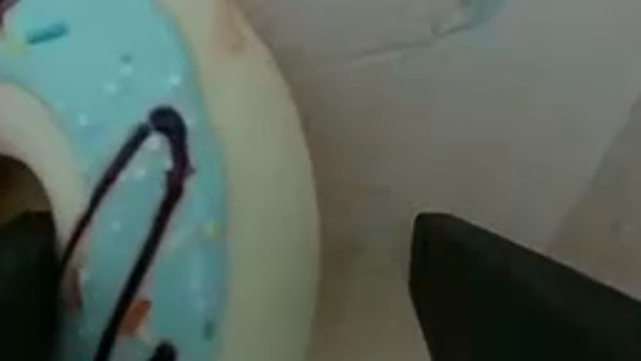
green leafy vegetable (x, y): can't see any green leafy vegetable
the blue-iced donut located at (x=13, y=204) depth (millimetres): 102
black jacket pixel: no black jacket visible
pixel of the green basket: no green basket in this image
